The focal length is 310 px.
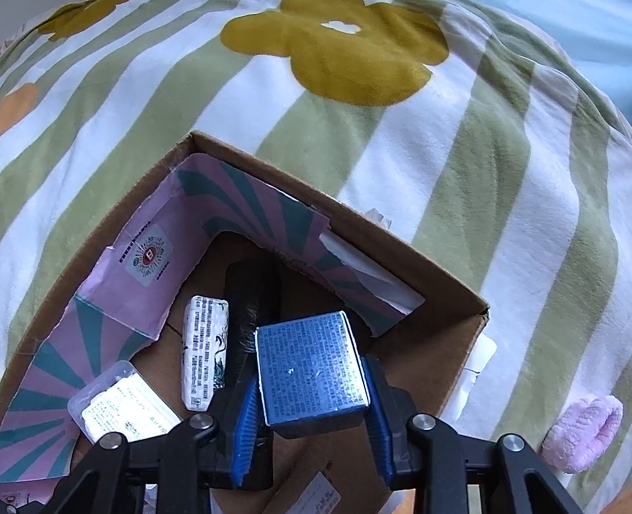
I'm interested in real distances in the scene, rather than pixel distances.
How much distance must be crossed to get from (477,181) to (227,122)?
8.18 inches

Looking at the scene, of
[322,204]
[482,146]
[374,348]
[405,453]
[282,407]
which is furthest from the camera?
[482,146]

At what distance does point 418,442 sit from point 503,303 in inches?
7.21

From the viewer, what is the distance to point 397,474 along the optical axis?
5.7 cm

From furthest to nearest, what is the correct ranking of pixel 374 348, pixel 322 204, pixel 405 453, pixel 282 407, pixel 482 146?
pixel 482 146, pixel 374 348, pixel 322 204, pixel 282 407, pixel 405 453

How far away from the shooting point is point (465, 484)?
4.6 centimetres

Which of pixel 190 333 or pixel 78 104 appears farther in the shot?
pixel 78 104

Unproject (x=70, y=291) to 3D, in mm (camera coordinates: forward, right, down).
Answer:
(103, -110, 13)

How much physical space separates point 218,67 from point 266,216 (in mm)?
200

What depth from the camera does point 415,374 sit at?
0.126 metres

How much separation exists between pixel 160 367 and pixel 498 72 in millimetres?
451

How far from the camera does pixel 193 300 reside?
15.0 cm

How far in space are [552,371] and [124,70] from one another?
1.701ft

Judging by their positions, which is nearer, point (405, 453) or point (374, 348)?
point (405, 453)

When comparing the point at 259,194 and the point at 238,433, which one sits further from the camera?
the point at 259,194

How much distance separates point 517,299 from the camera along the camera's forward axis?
0.666 ft

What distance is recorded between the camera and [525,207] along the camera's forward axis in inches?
8.32

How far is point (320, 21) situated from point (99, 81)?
26.7 cm

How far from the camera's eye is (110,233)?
11.5 centimetres

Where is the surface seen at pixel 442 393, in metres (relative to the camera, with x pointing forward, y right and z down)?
(0.102, 0.050, 0.052)

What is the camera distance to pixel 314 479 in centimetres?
12.6

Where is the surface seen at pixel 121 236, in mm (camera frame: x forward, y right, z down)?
(119, -89, -11)

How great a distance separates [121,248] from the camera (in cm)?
12.3
